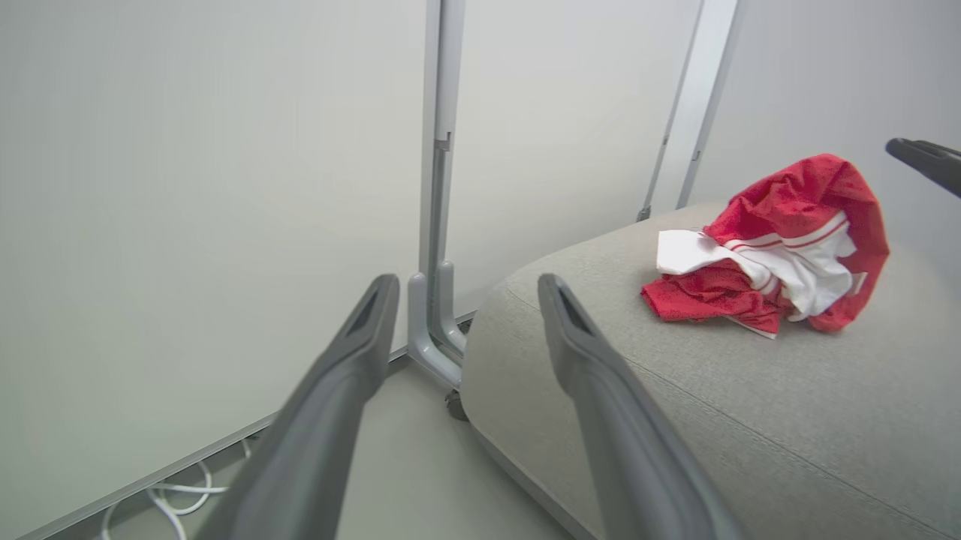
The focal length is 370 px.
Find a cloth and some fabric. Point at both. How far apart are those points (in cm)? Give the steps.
Cloth: at (785, 257), depth ≈ 37.0 cm
Fabric: at (812, 413), depth ≈ 29.6 cm
Offset across the image ≈ 13.6 cm
Depth offset = 37.0 − 29.6 = 7.4 cm
Total distance = √(offset across the image² + depth offset²) = √(13.6² + 7.4²) = 15.5 cm
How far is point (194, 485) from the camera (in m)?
0.53
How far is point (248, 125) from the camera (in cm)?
42.4
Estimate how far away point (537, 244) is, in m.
1.01
